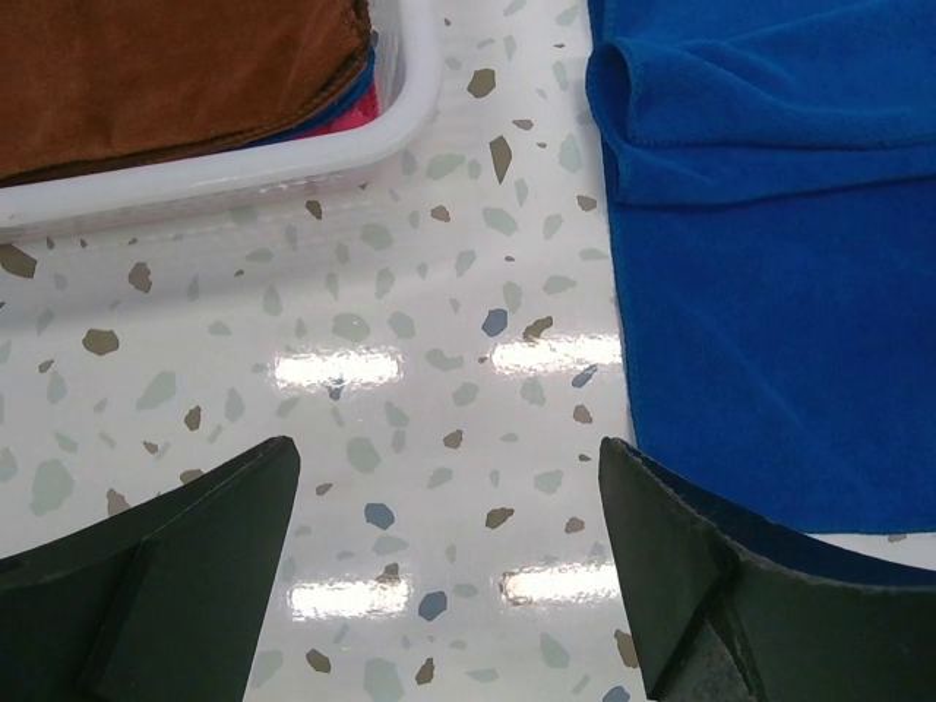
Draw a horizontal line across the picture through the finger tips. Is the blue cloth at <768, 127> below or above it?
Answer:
The blue cloth at <768, 127> appears above the finger tips in the picture.
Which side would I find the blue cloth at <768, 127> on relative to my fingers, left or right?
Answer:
Relative to the gripper, the blue cloth at <768, 127> is on the right.
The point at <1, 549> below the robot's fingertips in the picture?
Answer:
Yep.
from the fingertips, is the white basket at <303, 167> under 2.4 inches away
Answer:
nope
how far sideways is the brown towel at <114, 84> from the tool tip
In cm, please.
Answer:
Relative to the jaws, the side-to-side position of the brown towel at <114, 84> is 15.8 centimetres to the left.
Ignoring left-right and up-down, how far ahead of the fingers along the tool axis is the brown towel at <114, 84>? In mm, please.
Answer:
Depth-wise, along the approach, the brown towel at <114, 84> lies in front of the fingers by 187 millimetres.
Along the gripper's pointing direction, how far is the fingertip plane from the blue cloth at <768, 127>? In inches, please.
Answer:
Measured along the approach axis, the fingertips are short of the blue cloth at <768, 127> by 7.8 inches.
